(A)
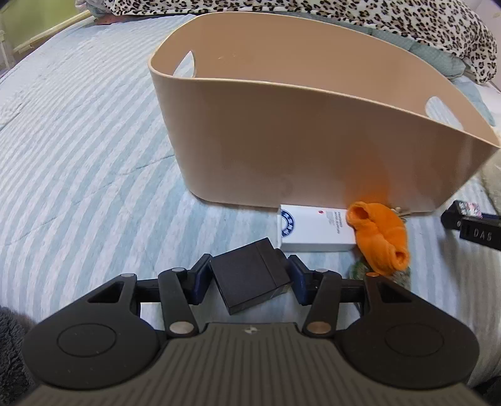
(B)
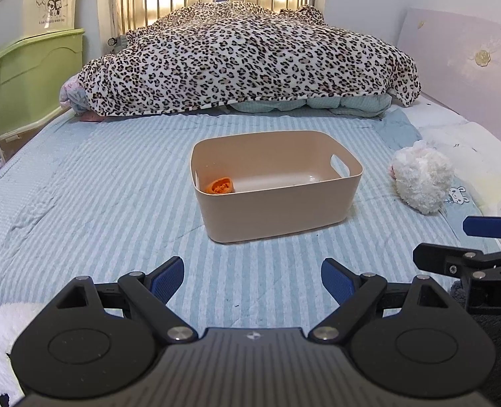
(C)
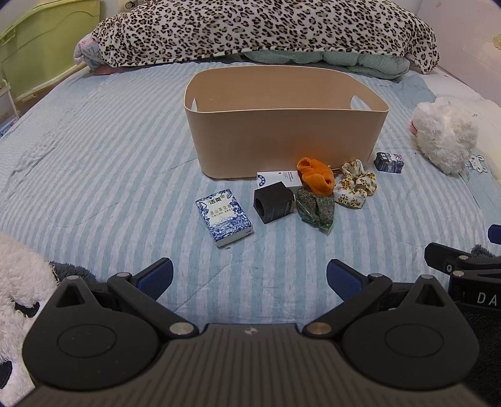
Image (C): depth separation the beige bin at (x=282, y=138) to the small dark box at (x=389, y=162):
6 cm
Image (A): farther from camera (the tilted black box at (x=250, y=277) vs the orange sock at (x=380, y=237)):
The orange sock
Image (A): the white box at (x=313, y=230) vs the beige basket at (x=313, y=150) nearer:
The beige basket
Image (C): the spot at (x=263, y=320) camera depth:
22 cm
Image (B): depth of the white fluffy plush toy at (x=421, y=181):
45 cm
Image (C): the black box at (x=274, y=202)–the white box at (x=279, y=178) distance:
6 cm
